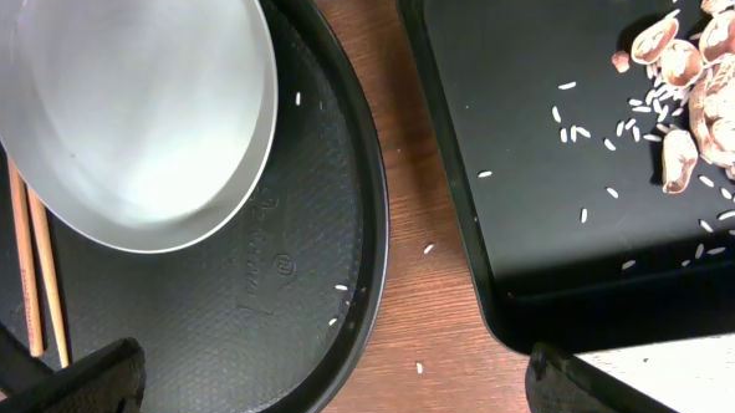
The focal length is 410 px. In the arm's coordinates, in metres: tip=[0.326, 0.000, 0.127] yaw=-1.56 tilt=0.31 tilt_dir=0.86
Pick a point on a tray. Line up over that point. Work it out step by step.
Tray: at (504, 44)
Where the gripper would land: (388, 231)
Gap right in the picture ≈ 0.049 m
Gap up in the picture ≈ 0.090 m
Picture right, in the arm's axes = (cos(yaw), sin(yaw)) = (cos(-1.56), sin(-1.56)) = (0.011, -1.000)
Picture up, in the arm's axes = (-sin(yaw), cos(yaw)) = (1.000, 0.011)
Move = gap right × picture right + gap up × picture up = 0.049 × (0.011, -1.000) + 0.090 × (1.000, 0.011) = (0.091, -0.048) m
Target = tip + move = (0.326, 0.000) + (0.091, -0.048) = (0.417, -0.048) m
Length of the move = √(0.091² + (-0.048)²) = 0.103 m
Already lined up (within 0.02 m)? 0.103 ≥ 0.02, so no
